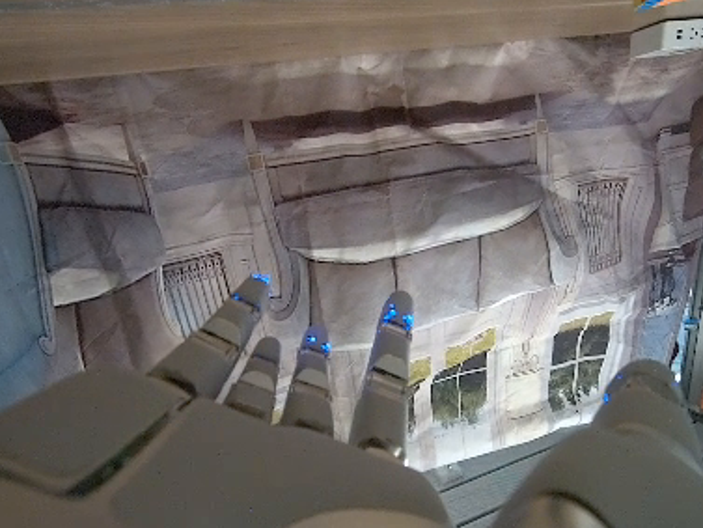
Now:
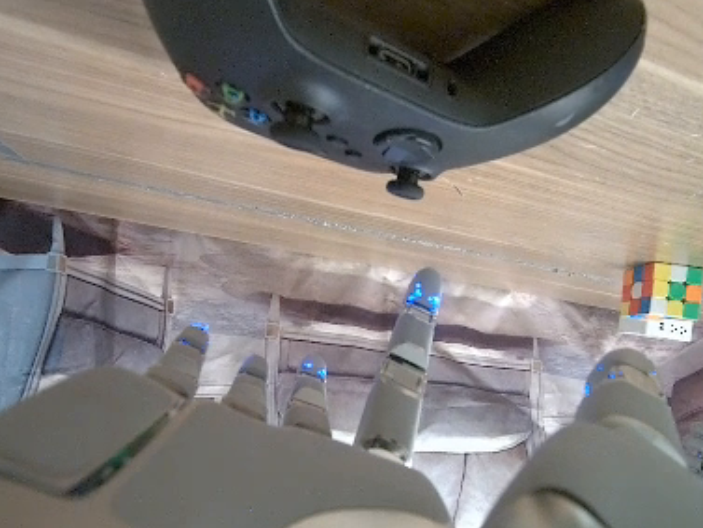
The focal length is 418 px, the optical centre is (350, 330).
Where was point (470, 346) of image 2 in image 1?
[468, 122]
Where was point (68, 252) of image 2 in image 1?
[14, 138]
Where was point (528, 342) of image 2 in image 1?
[530, 101]
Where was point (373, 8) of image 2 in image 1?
out of view
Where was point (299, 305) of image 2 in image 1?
[274, 125]
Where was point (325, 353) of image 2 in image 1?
[316, 171]
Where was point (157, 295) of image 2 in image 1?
[125, 159]
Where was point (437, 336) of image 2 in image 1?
[430, 121]
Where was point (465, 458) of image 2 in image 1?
[479, 240]
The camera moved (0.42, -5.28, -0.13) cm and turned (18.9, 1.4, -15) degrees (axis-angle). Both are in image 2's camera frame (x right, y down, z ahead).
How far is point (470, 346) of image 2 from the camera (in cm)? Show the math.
Match in image 1: (468, 122)
Lens distortion: small, but non-square pixels can throw off triangulation
Depth by eye ≈ 84.3 cm
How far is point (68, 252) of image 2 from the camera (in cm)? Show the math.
Match in image 1: (14, 138)
Lens distortion: small, but non-square pixels can throw off triangulation
Depth by eye ≈ 65.0 cm
